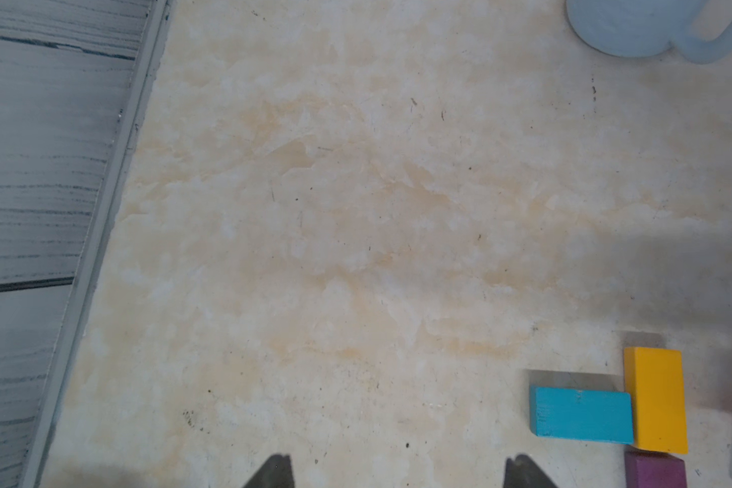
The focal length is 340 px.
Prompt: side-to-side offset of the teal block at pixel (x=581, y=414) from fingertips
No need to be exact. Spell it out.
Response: Right thirteen centimetres

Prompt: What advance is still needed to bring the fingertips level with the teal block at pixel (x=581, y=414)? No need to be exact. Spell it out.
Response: Nine centimetres

